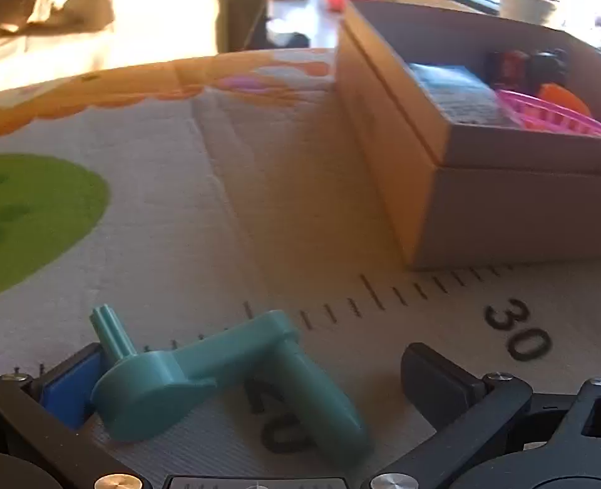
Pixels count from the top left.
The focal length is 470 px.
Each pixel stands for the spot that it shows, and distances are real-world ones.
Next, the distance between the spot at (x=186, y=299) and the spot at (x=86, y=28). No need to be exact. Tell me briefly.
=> About 74 centimetres apart.
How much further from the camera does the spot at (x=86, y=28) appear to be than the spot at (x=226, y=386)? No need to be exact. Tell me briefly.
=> 57 centimetres, approximately.
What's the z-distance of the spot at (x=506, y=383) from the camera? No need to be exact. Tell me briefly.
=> About 9 centimetres.
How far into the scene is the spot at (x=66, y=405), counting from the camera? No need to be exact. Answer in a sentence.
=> The depth is 10 centimetres.
